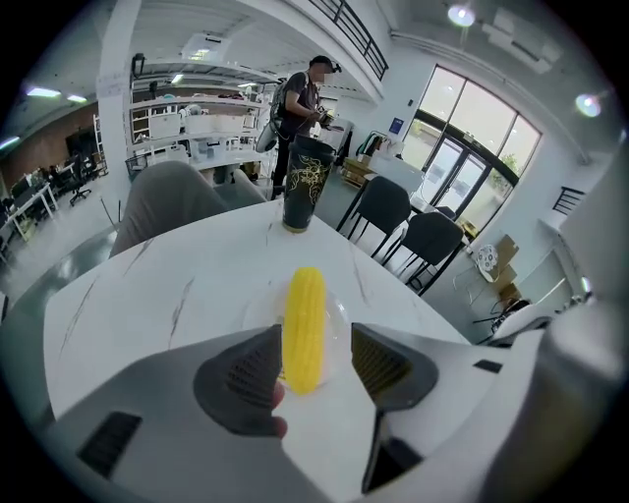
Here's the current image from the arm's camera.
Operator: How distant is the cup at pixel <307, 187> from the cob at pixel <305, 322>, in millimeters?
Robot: 221mm
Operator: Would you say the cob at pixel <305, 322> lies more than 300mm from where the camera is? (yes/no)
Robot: no
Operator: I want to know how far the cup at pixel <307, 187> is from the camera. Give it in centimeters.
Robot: 26cm
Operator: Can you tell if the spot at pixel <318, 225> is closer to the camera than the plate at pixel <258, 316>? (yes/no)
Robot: no
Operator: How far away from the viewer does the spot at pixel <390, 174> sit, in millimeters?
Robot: 1160mm
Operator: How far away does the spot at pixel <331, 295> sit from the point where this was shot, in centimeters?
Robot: 25cm
